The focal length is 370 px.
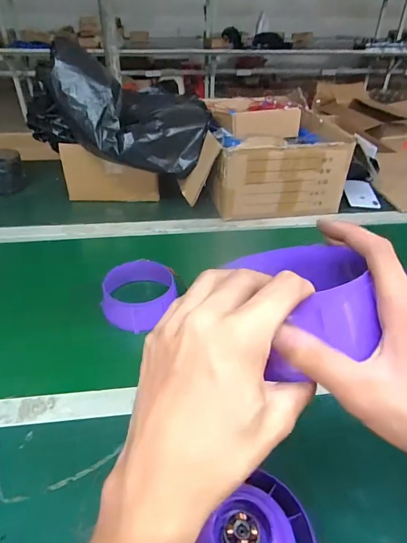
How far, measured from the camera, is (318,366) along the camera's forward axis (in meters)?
0.199

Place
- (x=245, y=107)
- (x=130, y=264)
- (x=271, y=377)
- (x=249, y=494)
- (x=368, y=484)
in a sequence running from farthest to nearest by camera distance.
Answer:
(x=245, y=107), (x=130, y=264), (x=368, y=484), (x=249, y=494), (x=271, y=377)

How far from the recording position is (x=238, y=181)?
0.791 meters

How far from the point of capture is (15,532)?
1.176ft

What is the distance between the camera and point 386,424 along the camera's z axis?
0.639 feet

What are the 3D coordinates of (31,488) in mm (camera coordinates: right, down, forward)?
(-179, 226, 392)

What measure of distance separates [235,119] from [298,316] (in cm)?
77.8

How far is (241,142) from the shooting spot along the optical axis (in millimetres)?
754

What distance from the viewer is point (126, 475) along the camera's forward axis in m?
0.175

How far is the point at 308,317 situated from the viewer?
20.9cm

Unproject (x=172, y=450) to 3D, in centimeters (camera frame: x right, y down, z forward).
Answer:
(-1.4, 8.1, 16.9)

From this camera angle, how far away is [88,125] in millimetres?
729

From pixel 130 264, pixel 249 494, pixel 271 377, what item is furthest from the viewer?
pixel 130 264

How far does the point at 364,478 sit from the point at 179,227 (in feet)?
1.857

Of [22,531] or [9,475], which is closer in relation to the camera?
[22,531]

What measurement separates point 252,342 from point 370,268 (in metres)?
0.101

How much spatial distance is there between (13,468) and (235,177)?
24.50 inches

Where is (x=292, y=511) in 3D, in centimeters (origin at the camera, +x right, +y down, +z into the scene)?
(8.4, 22.8, 35.6)

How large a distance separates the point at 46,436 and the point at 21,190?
2.203 ft

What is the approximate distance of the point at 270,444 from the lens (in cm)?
18.6

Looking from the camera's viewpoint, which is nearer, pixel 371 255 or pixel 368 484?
pixel 371 255

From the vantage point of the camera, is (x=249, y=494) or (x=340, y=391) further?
(x=249, y=494)

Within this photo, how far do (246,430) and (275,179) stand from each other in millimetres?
689
